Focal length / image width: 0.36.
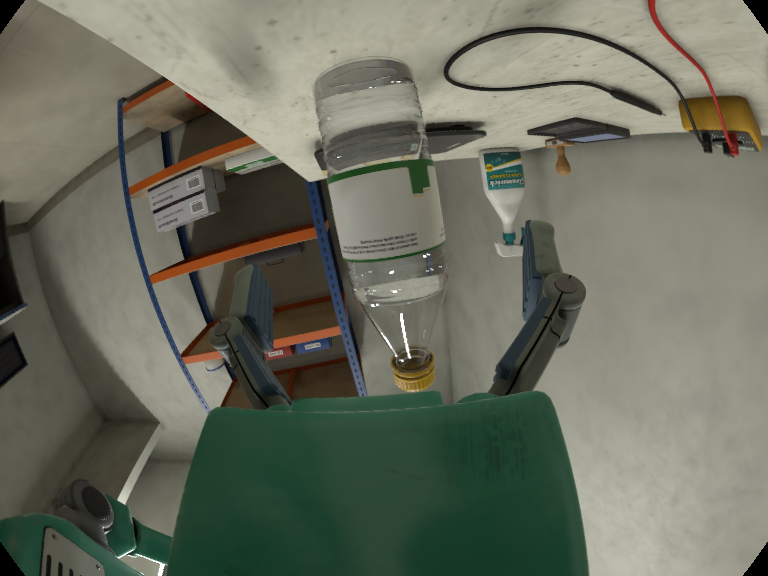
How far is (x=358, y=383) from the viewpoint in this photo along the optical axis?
1261 mm

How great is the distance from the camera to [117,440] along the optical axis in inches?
53.55

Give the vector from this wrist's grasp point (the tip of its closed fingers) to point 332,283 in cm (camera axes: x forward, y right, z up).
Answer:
(97.2, -20.8, 0.5)

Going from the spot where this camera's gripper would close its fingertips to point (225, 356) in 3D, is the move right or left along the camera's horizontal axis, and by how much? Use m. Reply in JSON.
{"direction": "left", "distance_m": 0.062}

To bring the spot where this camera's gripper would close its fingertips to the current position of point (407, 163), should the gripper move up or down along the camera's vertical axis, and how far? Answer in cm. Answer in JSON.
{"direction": "up", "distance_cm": 4.9}

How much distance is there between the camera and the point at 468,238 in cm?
118.9

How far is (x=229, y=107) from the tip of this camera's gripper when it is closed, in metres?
0.14

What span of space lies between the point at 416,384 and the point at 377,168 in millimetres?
144

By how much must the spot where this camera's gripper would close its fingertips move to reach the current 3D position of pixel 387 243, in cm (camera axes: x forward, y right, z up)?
(1.3, 0.0, 0.9)

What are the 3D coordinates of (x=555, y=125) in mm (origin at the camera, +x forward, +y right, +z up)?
(280, 233, 220)

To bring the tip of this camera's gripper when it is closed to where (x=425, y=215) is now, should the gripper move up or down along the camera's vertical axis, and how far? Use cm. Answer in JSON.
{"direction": "up", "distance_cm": 2.5}

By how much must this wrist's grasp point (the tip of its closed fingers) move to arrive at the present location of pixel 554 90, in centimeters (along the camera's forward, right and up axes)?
(3.7, 14.4, 15.6)

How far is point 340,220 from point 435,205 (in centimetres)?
5.3

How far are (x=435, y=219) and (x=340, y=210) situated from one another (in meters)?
0.05

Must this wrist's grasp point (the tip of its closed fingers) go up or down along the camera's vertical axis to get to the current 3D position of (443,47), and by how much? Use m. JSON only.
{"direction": "up", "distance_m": 0.115}

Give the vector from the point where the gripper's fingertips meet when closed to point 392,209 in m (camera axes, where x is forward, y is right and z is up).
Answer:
(0.007, 0.002, 0.026)

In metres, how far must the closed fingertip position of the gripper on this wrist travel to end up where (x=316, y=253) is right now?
1.44

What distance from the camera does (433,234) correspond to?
0.481 ft

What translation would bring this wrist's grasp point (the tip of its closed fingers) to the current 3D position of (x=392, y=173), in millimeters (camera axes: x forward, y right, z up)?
(2, 2, 43)

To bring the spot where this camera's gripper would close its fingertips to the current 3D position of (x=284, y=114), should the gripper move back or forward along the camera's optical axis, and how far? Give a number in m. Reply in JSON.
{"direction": "forward", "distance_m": 0.044}
